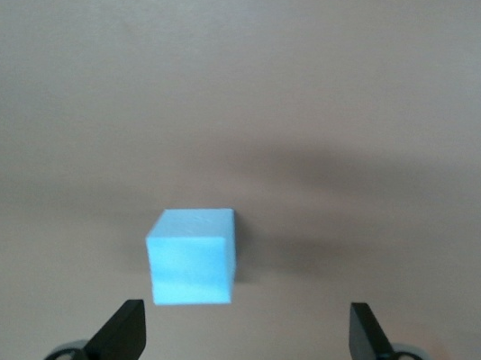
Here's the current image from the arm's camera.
The gap between the jaw tips and the blue block is about 118mm.
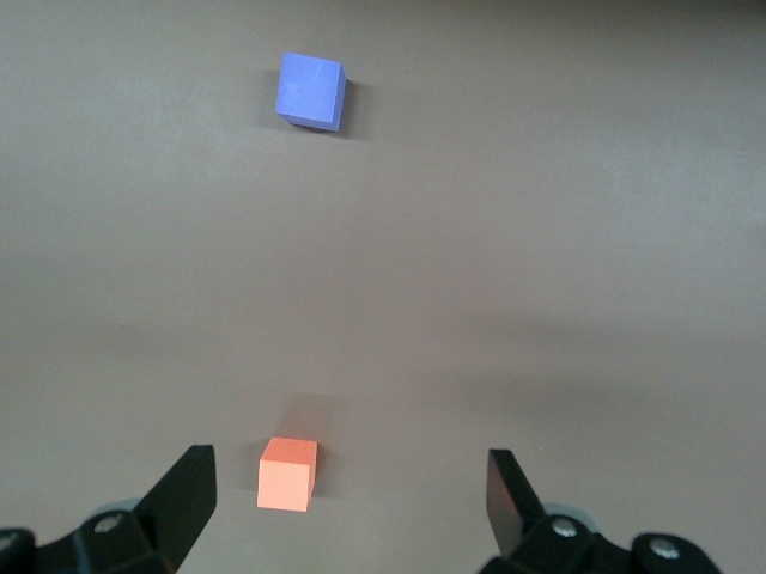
The gap between the jaw tips and the orange block at (286, 472) is about 433mm.
